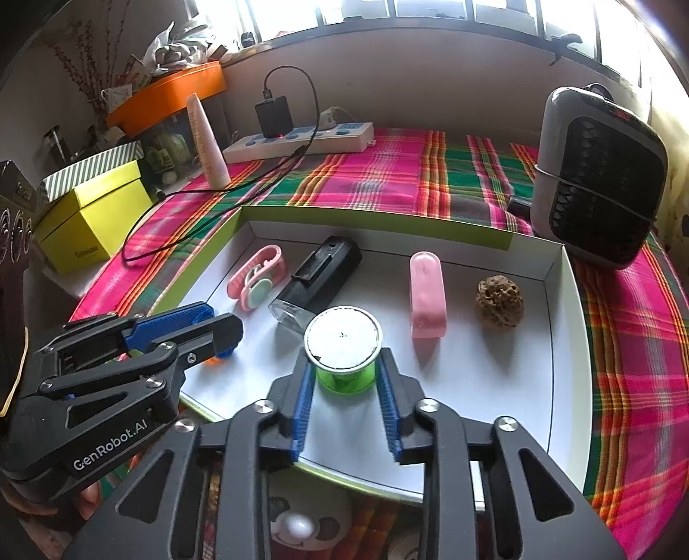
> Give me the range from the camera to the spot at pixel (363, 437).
11.1 centimeters.
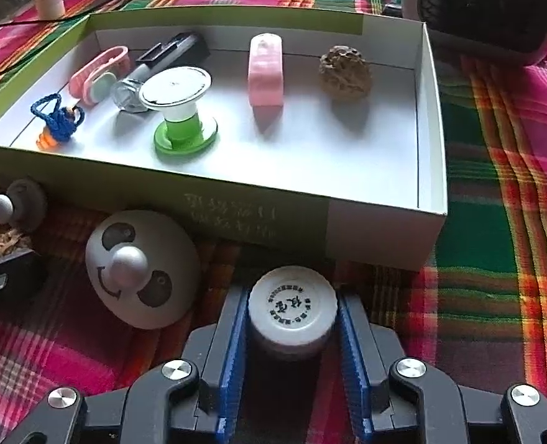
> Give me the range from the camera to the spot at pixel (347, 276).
13.8 centimeters.
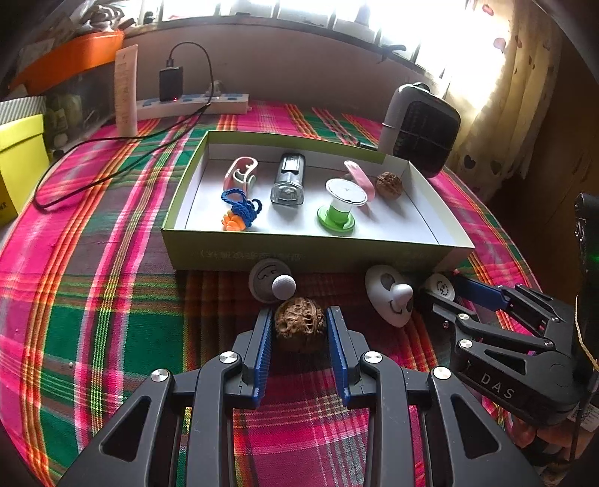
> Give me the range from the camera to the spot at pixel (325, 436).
9.0 centimeters.
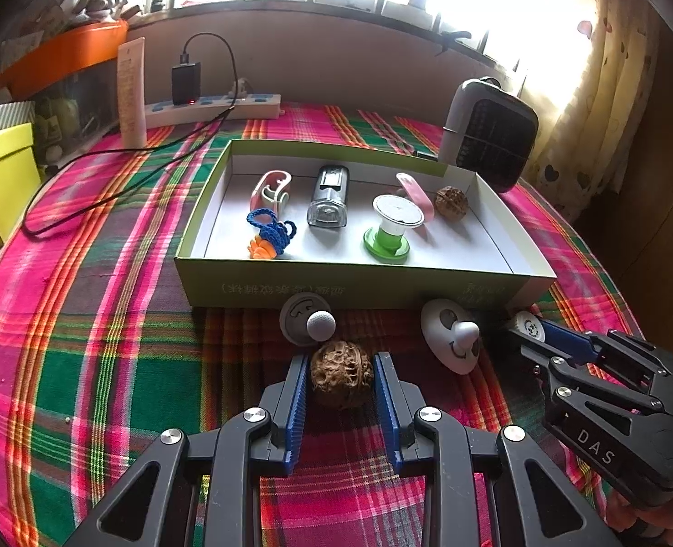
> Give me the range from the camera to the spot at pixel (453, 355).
12.3 centimeters.
